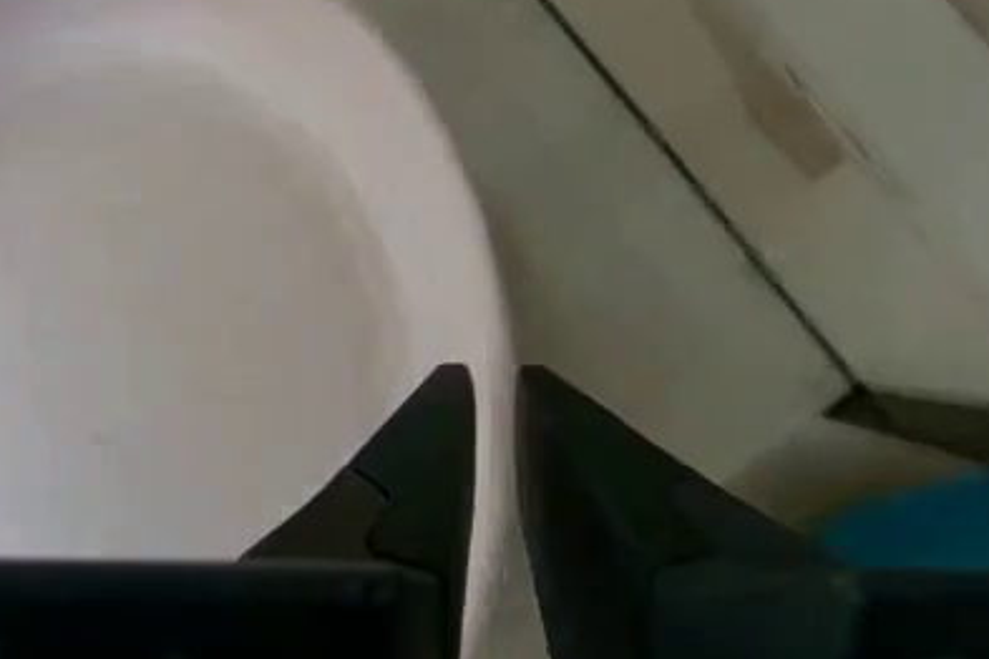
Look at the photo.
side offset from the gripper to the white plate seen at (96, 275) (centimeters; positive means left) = 8
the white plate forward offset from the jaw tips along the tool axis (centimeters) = 7
